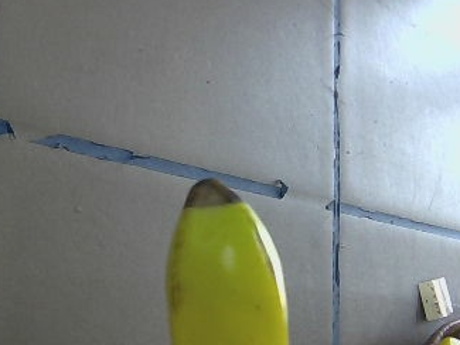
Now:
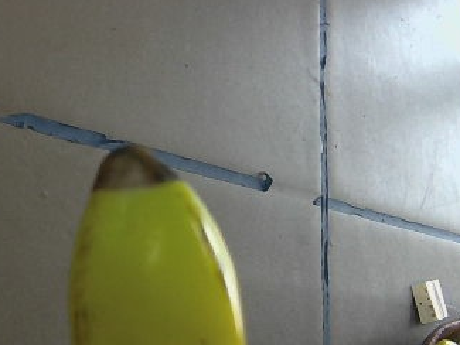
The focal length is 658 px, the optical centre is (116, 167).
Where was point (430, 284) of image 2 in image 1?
[437, 282]
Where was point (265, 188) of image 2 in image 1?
[280, 196]
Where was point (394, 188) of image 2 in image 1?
[403, 191]
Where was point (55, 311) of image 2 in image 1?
[88, 318]
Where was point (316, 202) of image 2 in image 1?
[328, 207]
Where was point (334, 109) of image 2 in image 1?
[347, 117]
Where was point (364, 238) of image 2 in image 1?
[373, 240]
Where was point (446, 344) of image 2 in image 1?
[450, 341]
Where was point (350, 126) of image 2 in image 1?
[362, 133]
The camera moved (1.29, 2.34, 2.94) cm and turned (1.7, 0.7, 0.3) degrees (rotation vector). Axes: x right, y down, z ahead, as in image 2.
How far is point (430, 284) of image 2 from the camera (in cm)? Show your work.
In image 1: (437, 282)
Lens distortion: small
With the camera's turn undone = (437, 282) rotated by (-1.7, -0.7, -0.3) degrees = (430, 300)
Parallax in y = 300 − 284 = 16 px
Pixels from centre = 300 − 167 = 133 px
Depth = (focal length × move down − pixels from centre × move ahead) / parallax = (658 × 2.34 − 133 × 2.94) / 16 = (1539.72 − 391.02) / 16 = 1148.7 / 16 = 71.8 cm
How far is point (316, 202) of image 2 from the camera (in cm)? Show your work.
In image 1: (328, 207)
Lens distortion: small
With the camera's turn undone = (328, 207) rotated by (-1.7, -0.7, -0.3) degrees = (320, 225)
Parallax in y = 225 − 202 = 23 px
Pixels from centre = 225 − 167 = 58 px
Depth = (focal length × move down − pixels from centre × move ahead) / parallax = (658 × 2.34 − 58 × 2.94) / 23 = (1539.72 − 170.52) / 23 = 1369.2 / 23 = 59.5 cm
